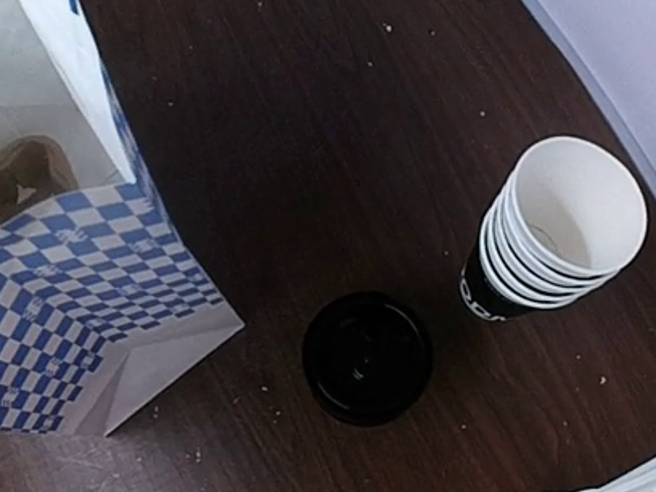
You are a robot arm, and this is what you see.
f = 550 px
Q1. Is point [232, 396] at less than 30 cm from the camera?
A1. No.

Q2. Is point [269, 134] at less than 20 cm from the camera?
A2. No.

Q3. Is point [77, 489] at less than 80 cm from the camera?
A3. Yes.

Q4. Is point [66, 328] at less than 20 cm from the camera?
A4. No.

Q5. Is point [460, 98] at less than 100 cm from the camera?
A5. Yes.

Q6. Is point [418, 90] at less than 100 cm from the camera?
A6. Yes.

